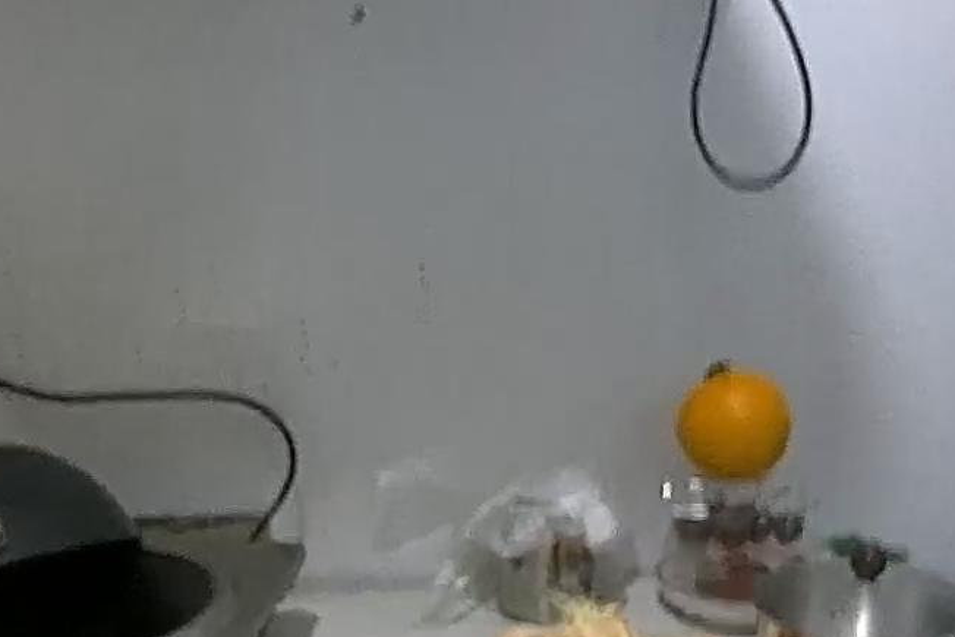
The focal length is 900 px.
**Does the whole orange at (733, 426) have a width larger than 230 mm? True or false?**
false

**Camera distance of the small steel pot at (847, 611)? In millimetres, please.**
597 mm

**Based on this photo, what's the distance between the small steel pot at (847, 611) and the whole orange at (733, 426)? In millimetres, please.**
179 mm

